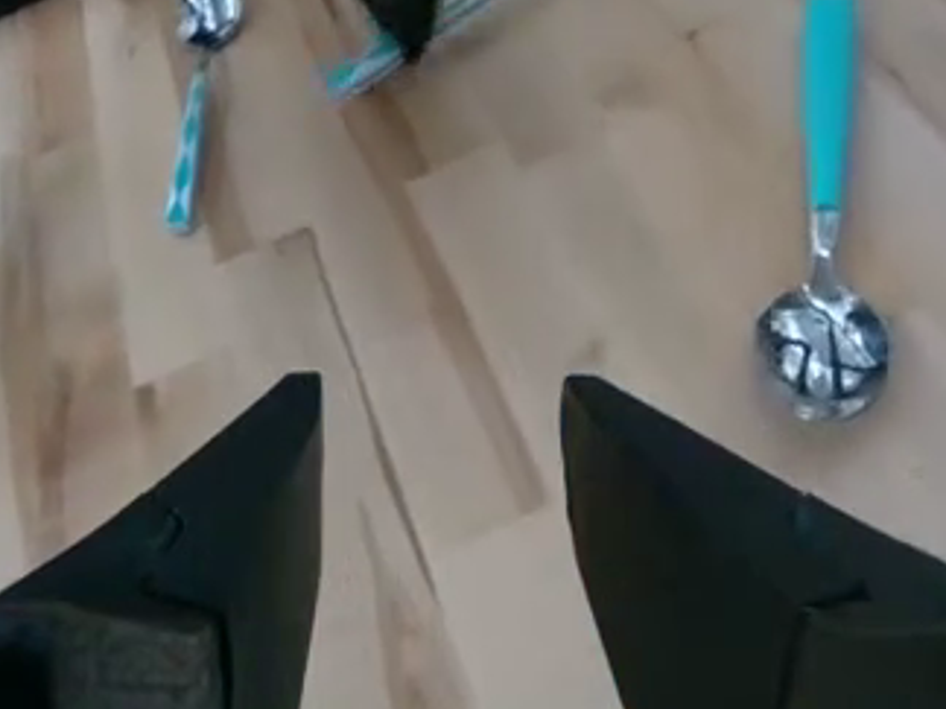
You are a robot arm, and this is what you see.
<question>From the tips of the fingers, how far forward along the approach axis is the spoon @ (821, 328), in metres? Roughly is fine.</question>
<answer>I'd say 0.17 m.</answer>
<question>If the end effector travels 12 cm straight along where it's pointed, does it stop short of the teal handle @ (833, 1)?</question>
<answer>Yes.</answer>
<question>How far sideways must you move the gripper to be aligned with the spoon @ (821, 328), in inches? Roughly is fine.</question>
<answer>5 in right, approximately.</answer>
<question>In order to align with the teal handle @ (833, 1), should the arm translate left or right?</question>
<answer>Should be right.</answer>
